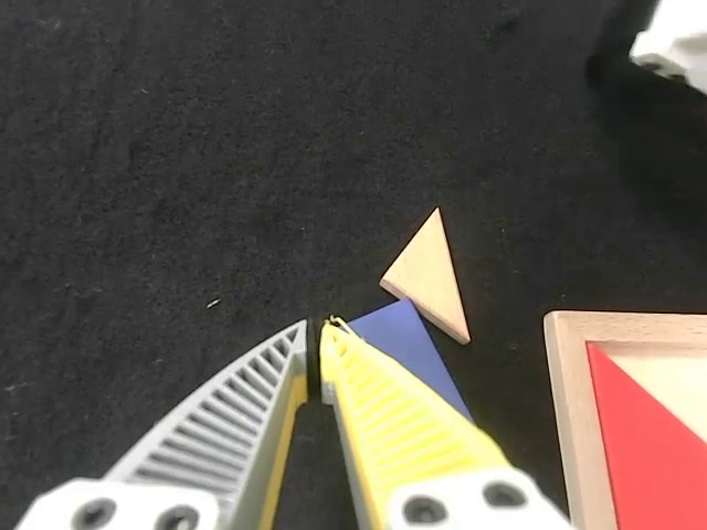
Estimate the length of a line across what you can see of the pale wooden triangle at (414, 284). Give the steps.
Physical size: about 2.4 cm
Opposite edges: (387, 291), (455, 275)
Size in the image = sqrt((455 - 387)^2 + (291 - 275)^2) = 70 px
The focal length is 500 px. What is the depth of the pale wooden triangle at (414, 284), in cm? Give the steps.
Distance = focal length * physical size / size in the image = 500 * 2.4 / 70 = 17.1 cm
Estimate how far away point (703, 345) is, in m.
0.17
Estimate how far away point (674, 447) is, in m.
0.15
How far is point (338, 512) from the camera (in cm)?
14.6
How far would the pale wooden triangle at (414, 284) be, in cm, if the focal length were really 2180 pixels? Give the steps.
Distance = focal length * physical size / size in the image = 2180 * 2.4 / 70 = 74.7 cm
